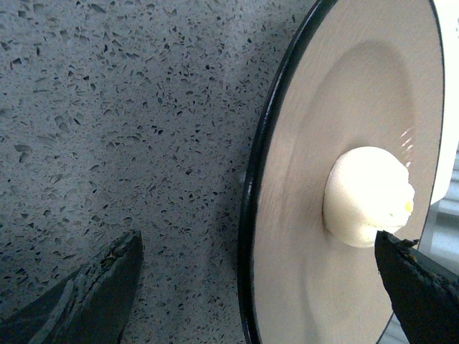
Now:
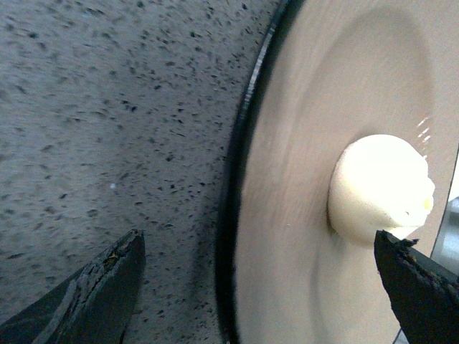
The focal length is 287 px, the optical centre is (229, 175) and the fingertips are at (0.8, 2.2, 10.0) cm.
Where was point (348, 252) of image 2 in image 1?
[341, 250]
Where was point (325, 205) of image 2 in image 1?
[321, 209]
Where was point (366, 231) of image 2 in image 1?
[357, 231]
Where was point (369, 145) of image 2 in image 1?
[359, 156]
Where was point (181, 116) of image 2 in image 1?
[198, 136]
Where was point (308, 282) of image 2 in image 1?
[306, 277]
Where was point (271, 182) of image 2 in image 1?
[278, 191]
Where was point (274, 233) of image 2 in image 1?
[279, 235]
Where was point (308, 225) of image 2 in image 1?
[306, 227]
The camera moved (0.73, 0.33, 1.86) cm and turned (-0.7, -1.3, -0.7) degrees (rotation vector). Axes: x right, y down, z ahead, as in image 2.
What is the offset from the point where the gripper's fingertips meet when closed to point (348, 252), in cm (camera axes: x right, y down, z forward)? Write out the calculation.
Match in image 1: (341, 250)
Lens distortion: small
With the camera's turn undone = (341, 250) rotated by (0.7, 1.3, 0.7) degrees = (347, 248)
Parallax in y = 248 − 252 = -4 px, too small to triangulate
Estimated depth ≈ 17.0 cm
Right of the camera = (x − centre x) × depth ÷ focal length = (348 − 229) × 17.0 ÷ 287 = 7.0 cm
Down from the camera = (y − centre y) × depth ÷ focal length = (252 − 175) × 17.0 ÷ 287 = 4.6 cm
Offset = (right, down, depth) − fingertips = (7.0, 4.6, 17.0) − (0.8, 2.2, 10.0) = (6.2, 2.4, 7.0) cm
Would the fingertips close on that exact spot? no
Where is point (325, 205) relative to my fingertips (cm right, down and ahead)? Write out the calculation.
Match in image 1: (321, 209)
Lens distortion: small
With the camera's turn undone = (321, 209) rotated by (0.7, 1.3, 0.7) degrees = (328, 207)
Parallax in x = 328 − 325 = 3 px, too small to triangulate
Estimated depth ≈ 14.3 cm
Right of the camera = (x − centre x) × depth ÷ focal length = (325 − 229) × 14.3 ÷ 287 = 4.8 cm
Down from the camera = (y − centre y) × depth ÷ focal length = (205 − 175) × 14.3 ÷ 287 = 1.5 cm
Offset = (right, down, depth) − fingertips = (4.8, 1.5, 14.3) − (0.8, 2.2, 10.0) = (4.0, -0.7, 4.3) cm
Would the fingertips close on that exact spot? no
